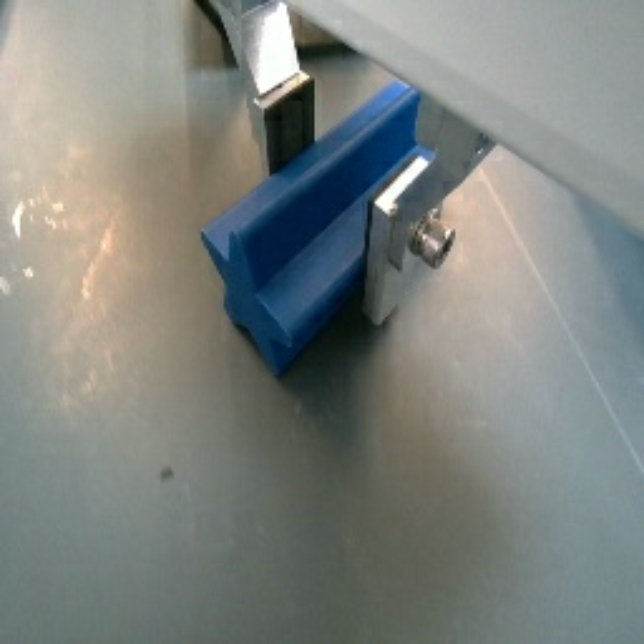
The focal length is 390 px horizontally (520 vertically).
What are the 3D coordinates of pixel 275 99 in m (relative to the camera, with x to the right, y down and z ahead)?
(-0.014, -0.059, 0.137)

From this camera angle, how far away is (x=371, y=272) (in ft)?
0.431

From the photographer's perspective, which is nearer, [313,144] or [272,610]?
[272,610]

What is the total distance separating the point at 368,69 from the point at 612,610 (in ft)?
0.692

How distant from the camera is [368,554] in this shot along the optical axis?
112mm

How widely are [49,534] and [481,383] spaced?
14.0 cm

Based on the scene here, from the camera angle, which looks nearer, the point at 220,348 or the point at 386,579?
the point at 386,579

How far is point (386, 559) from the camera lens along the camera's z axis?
4.38 inches

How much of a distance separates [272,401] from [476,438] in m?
0.068

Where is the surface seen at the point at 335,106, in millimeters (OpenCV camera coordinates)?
(11, -85, 206)

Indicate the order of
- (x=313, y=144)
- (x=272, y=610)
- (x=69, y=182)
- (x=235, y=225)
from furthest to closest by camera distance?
(x=69, y=182) → (x=313, y=144) → (x=235, y=225) → (x=272, y=610)

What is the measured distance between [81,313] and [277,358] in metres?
0.076

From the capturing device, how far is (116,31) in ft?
0.765

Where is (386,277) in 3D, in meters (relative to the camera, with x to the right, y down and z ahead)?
(0.023, -0.011, 0.129)

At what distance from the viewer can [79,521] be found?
0.370ft

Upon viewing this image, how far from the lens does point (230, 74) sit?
0.711 feet

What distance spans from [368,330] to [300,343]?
0.029 meters

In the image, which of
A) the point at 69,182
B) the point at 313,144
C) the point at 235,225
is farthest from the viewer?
the point at 69,182

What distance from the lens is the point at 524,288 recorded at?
0.157 metres

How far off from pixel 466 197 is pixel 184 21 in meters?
0.189

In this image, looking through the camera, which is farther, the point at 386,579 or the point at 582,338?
the point at 582,338

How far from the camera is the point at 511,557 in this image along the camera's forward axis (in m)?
0.113

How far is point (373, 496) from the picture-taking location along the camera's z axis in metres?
0.119
